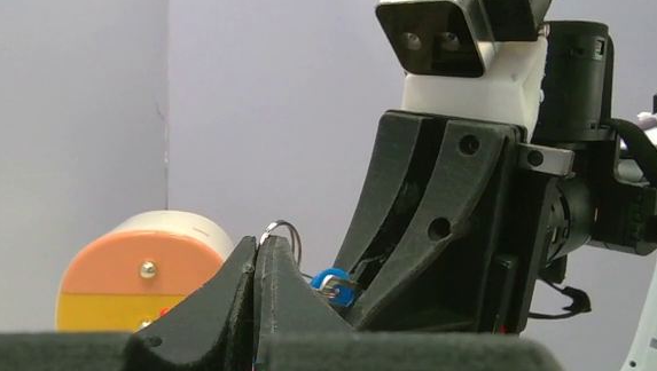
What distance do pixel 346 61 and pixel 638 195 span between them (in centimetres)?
61.4

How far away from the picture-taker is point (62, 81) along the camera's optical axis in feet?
2.454

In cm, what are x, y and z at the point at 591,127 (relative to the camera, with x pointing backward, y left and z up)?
(-26.8, -13.5, 3.0)

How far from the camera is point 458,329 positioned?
0.639 feet

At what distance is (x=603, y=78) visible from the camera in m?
0.277

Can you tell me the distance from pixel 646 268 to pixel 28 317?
0.910 meters

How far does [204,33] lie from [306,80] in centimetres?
23.4

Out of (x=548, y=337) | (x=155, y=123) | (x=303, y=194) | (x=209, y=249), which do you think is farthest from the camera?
(x=155, y=123)

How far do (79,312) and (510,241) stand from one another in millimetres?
557

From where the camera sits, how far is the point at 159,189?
0.989 metres

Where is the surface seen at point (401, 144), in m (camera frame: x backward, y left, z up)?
(-0.202, -0.029, 0.016)

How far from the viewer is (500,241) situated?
20.0 centimetres

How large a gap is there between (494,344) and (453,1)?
17.3 centimetres

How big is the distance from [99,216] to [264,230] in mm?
299

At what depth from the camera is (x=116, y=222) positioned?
88.7cm

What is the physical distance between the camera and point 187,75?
0.960 metres

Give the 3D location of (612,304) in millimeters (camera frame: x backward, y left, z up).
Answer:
(-747, -406, -170)

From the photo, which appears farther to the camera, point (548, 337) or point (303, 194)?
point (303, 194)

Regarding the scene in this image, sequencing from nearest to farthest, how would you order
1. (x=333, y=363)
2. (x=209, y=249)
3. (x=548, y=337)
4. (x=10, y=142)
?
(x=333, y=363) → (x=209, y=249) → (x=10, y=142) → (x=548, y=337)

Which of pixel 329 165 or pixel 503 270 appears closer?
pixel 503 270

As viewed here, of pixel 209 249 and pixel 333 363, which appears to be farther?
pixel 209 249

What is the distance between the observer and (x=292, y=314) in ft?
0.280

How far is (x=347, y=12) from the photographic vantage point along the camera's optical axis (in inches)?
32.90
